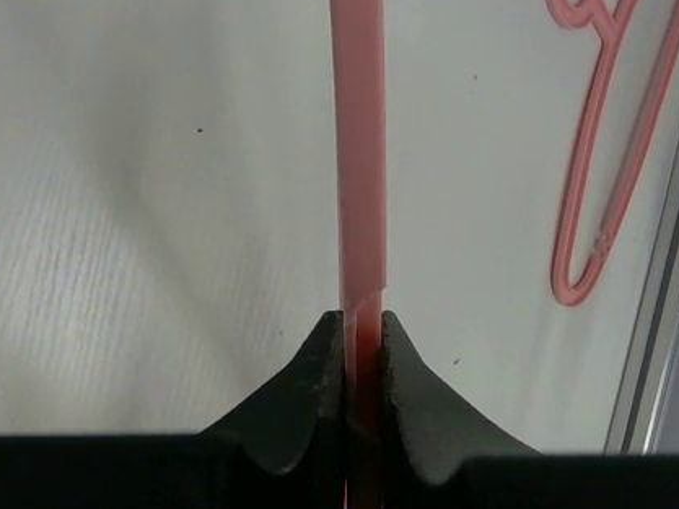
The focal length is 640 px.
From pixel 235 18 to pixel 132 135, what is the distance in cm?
7.0

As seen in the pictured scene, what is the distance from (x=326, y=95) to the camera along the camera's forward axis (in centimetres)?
31.6

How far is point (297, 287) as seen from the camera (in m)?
0.324

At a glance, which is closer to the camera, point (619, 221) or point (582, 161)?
point (582, 161)

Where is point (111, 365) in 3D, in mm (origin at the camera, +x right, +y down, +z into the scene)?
(-93, 45, 263)

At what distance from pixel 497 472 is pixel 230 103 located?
265 mm

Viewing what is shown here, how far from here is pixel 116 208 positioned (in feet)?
0.830

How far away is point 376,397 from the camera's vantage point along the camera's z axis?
9.3cm

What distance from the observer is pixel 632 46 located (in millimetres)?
542

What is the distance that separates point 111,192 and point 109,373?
0.074 metres

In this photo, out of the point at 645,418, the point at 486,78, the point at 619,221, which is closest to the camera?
the point at 486,78

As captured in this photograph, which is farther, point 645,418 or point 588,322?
point 645,418

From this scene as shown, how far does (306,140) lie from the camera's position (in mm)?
312

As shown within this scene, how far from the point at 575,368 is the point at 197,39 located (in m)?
0.450

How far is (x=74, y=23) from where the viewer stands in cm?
23.0

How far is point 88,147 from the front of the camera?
24.1cm

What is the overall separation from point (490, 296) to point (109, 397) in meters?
0.276

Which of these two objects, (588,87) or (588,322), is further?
(588,322)

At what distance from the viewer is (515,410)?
503mm

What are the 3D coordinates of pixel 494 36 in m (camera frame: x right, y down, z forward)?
(0.099, -0.140, 0.403)

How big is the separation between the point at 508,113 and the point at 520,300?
0.143 metres

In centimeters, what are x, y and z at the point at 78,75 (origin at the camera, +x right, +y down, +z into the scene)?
(-9.6, -6.6, 23.5)

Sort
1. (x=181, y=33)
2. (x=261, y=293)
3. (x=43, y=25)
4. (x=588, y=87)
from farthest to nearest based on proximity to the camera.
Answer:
(x=588, y=87) → (x=261, y=293) → (x=181, y=33) → (x=43, y=25)
